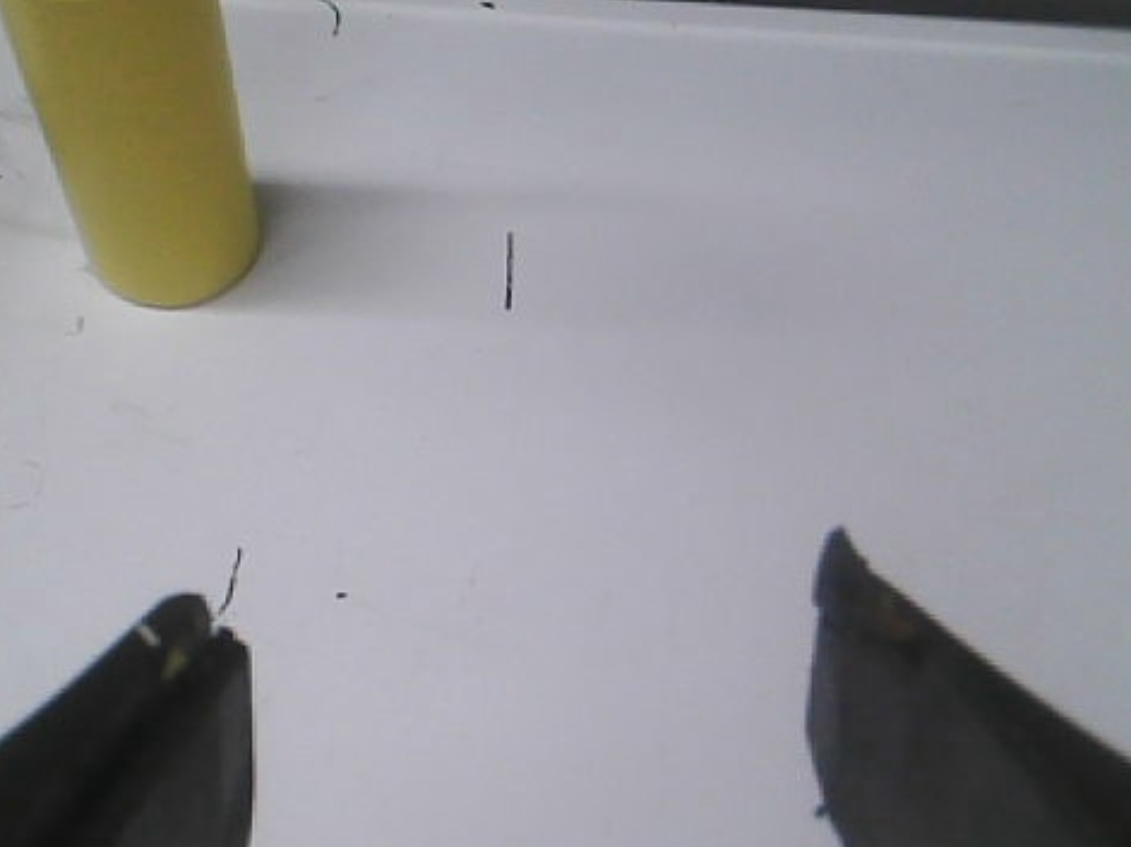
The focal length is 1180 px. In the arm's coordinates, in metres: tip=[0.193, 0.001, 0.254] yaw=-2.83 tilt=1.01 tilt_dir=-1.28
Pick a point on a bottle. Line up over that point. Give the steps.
Bottle: pixel (114, 65)
Where the gripper would land: below the picture
Offset right in the picture ≈ -0.109 m
Offset up in the picture ≈ 0.221 m
Picture right, in the arm's axes = (cos(yaw), sin(yaw)) = (cos(-2.83), sin(-2.83)) = (-0.952, -0.307)
Picture up, in the arm's axes = (-sin(yaw), cos(yaw)) = (0.307, -0.952)
Move = offset right * picture right + offset up * picture up = -0.109 * (-0.952, -0.307) + 0.221 * (0.307, -0.952) = (0.172, -0.177) m
Target = tip + move = (0.193, 0.001) + (0.172, -0.177) = (0.365, -0.176) m
Length of the move = sqrt(0.172^2 + (-0.177)^2) = 0.247 m
Already lined up (within 0.02 m)? 0.247 >= 0.02, so no
